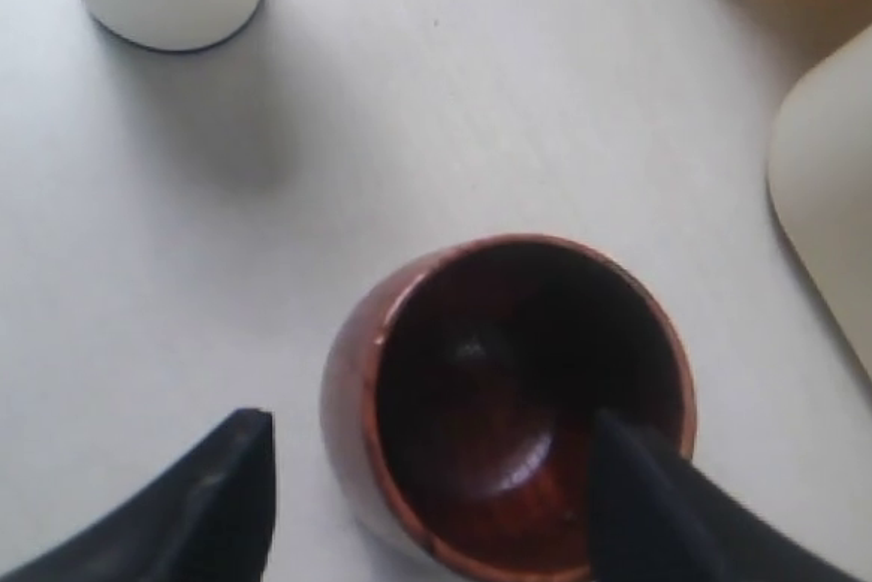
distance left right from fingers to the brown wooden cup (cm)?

1.1 cm right.

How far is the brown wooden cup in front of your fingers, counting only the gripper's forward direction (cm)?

Approximately 7.4 cm.

